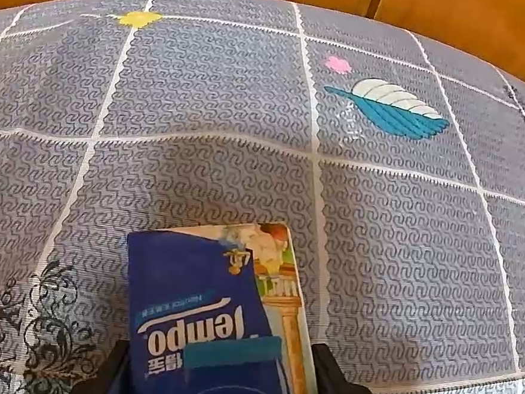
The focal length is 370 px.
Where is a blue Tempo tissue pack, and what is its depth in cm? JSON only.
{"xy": [221, 354], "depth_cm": 9.6}
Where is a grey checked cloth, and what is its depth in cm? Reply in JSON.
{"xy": [469, 259], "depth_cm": 14.8}
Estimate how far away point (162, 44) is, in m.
0.19
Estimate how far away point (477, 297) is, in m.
0.14
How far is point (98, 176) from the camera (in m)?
0.15
